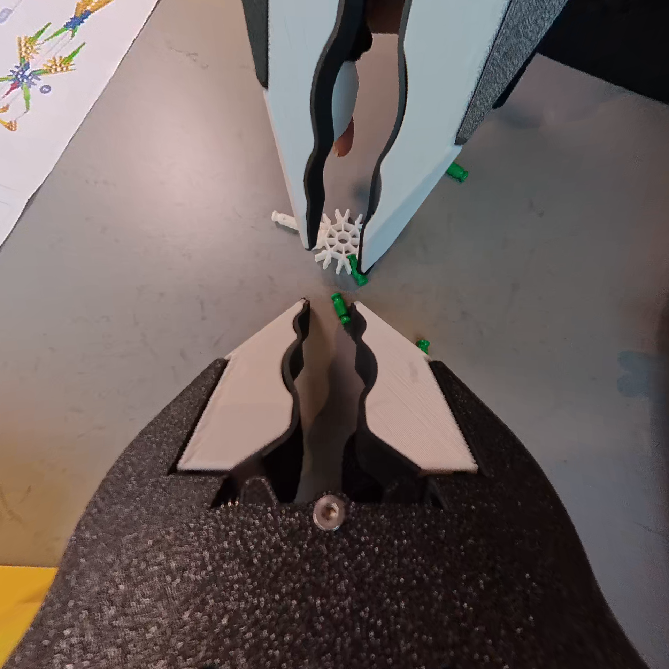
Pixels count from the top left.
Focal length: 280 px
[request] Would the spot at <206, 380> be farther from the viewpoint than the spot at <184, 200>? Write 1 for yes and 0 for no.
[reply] 0
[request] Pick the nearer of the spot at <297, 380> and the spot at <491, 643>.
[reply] The spot at <491, 643>
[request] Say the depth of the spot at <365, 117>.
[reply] 0.18 m
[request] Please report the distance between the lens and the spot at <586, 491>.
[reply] 0.14 m
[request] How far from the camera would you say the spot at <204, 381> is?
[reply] 0.09 m
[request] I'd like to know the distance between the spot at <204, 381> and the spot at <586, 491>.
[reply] 0.18 m
